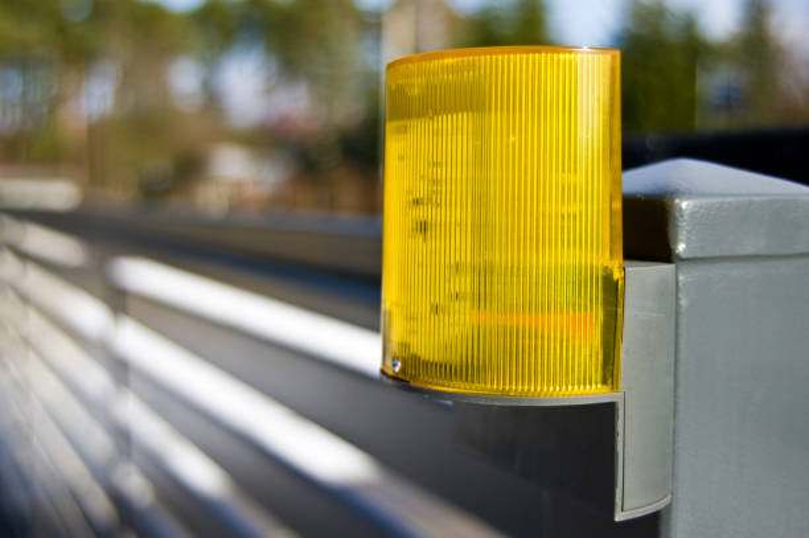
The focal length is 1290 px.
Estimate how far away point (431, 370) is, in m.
0.484
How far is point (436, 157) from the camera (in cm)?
47.7
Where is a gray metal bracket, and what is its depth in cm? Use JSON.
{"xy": [633, 394], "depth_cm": 47.4}
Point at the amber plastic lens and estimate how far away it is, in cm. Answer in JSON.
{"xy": [504, 221], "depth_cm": 46.6}
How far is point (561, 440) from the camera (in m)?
0.512
